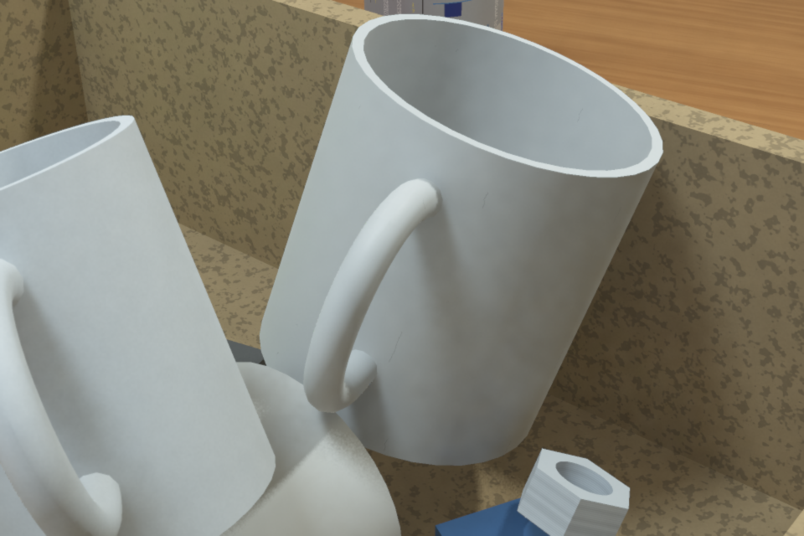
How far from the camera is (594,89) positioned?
1.199 feet

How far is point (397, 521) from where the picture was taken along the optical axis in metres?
0.33

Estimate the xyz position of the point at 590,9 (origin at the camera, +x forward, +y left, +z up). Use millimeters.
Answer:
(754, -112, 154)

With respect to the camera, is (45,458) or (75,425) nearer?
(45,458)

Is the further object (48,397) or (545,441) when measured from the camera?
(545,441)

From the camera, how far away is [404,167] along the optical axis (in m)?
0.31

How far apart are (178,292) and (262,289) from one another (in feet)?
0.80

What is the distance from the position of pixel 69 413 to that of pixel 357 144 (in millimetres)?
109

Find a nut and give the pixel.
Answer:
[571,502]

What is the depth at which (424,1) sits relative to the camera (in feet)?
1.90

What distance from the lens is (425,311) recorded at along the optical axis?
321 millimetres

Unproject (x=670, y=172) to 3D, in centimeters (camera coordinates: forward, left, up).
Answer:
(37.1, -7.9, 2.8)

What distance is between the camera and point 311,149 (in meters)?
0.47

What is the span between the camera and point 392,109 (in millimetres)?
306

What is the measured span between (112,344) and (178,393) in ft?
0.06

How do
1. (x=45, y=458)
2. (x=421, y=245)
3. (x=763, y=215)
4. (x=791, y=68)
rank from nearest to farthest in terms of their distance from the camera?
(x=45, y=458)
(x=421, y=245)
(x=763, y=215)
(x=791, y=68)

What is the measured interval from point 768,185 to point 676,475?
10.8 centimetres

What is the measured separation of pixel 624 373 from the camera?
0.42 meters
